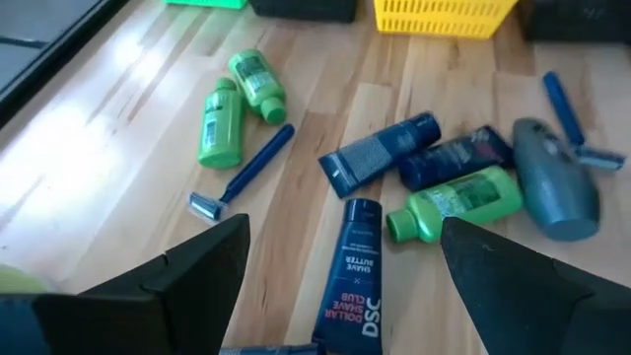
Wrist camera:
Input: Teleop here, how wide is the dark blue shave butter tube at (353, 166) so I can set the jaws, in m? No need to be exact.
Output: 0.03 metres
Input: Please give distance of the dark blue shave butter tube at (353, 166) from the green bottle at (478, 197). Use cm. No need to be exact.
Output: 10 centimetres
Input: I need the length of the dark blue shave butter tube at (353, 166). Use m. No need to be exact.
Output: 0.10 metres
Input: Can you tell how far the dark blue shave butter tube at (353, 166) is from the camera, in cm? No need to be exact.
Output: 28 centimetres
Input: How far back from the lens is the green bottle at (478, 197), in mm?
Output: 237 millimetres
